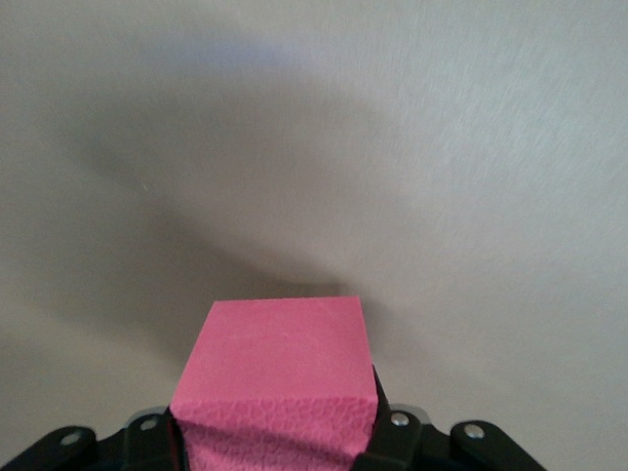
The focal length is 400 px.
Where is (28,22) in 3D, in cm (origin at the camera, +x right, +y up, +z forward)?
(-11.2, 8.4, 15.4)

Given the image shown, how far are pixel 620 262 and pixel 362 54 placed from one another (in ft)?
0.453

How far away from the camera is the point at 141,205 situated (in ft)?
0.574

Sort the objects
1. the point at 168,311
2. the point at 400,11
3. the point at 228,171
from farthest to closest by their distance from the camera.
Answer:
the point at 168,311
the point at 228,171
the point at 400,11

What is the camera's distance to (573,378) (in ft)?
0.614

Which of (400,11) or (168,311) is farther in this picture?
(168,311)

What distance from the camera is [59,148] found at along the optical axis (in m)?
0.169

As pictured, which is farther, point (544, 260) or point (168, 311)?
point (168, 311)

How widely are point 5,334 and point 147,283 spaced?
0.286 feet

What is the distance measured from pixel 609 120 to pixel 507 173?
40 millimetres

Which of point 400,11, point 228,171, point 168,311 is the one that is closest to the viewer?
point 400,11

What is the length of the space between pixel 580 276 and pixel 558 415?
75 millimetres

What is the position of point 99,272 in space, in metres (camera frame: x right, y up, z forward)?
(-0.103, -0.018, 0.187)

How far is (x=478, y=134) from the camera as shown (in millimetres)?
155

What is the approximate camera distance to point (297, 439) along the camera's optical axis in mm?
118

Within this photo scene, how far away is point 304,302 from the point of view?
16.2 centimetres

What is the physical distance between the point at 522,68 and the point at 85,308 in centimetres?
22.0

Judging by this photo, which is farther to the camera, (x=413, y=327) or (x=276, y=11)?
(x=413, y=327)

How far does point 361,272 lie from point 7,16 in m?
0.176

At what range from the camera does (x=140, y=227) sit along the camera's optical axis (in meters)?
0.178

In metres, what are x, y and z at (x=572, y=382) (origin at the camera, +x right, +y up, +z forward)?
(0.123, -0.070, 0.188)

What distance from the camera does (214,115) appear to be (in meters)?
0.160

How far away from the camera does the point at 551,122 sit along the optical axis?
0.152 metres
